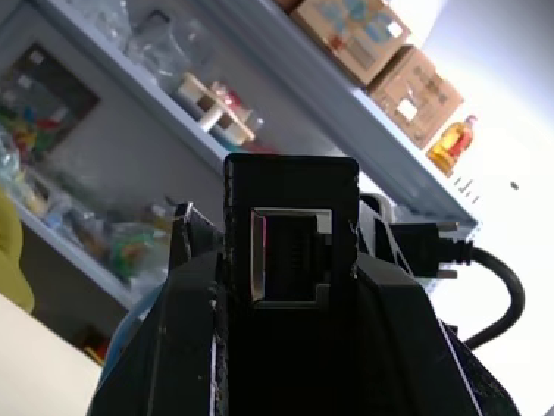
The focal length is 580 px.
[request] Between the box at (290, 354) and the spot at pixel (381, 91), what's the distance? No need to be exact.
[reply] 60 inches
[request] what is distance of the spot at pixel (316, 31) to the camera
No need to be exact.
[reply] 57 inches
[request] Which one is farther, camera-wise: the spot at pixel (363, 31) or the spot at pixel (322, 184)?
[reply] the spot at pixel (363, 31)
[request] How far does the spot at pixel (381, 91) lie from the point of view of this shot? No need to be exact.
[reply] 61 inches
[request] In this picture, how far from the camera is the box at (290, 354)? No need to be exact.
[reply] 3 inches
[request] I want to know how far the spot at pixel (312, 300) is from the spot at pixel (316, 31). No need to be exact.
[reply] 57 inches
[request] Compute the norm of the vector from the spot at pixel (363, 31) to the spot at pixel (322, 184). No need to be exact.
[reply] 58 inches
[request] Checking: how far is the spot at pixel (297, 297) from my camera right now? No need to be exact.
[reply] 3 inches
